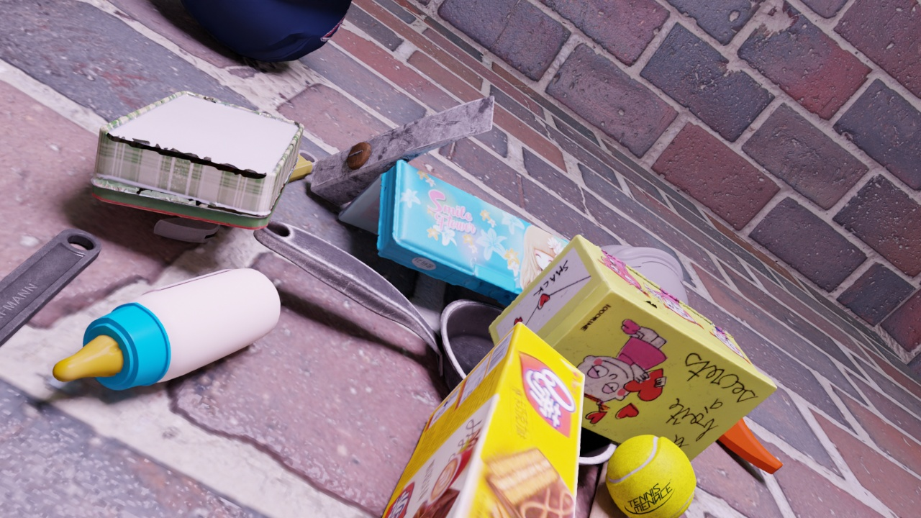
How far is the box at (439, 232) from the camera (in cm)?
66.5
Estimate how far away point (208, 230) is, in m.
0.587
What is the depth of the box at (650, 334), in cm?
55.6
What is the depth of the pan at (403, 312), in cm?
54.4
